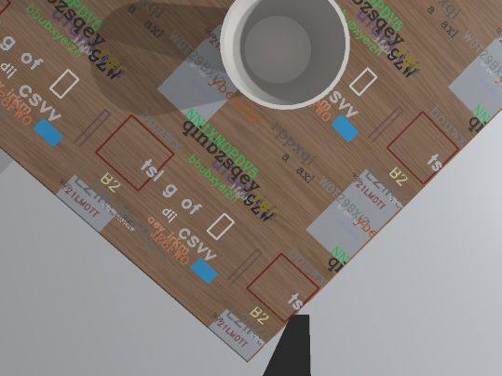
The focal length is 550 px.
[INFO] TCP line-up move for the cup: Left by 46 millimetres / up by 25 millimetres
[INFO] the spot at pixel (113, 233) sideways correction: Left by 194 millimetres
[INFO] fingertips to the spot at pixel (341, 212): 360 millimetres
